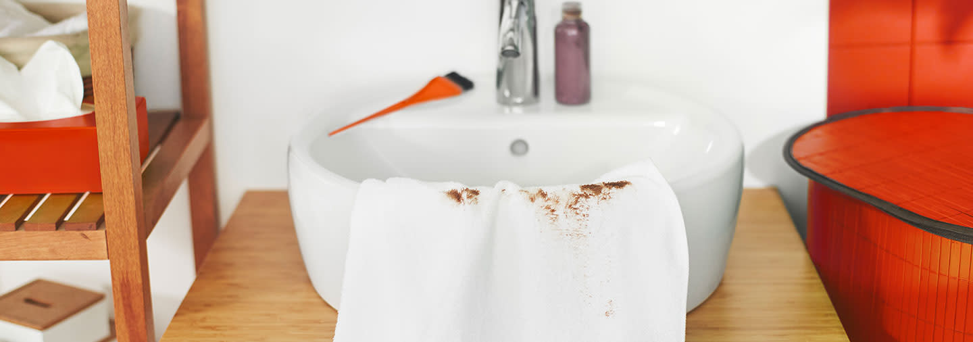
what is distance of the point at 951,215 to the camera
Measure in metres.

The camera is separated from the point at 951,215 by 1.08 m.

what is distance of the orange hair dye brush seen at 423,95 to the camera
Measure in metres.

The camera is separated from the orange hair dye brush seen at 423,95 by 1.37 m.

what is distance of the white ceramic sink basin seen at 545,159 to the camera
Measure in metres.

The camera is separated from the white ceramic sink basin seen at 545,159 by 1.33 m.

what is distance of the curved sink rim seen at 537,113 to the camera
Measure in metres.

The camera is separated from the curved sink rim seen at 537,113 by 1.32 m.

what is distance of the point at 294,102 to the camera
Measure in metres.

The camera is separated from the point at 294,102 by 1.44 m.

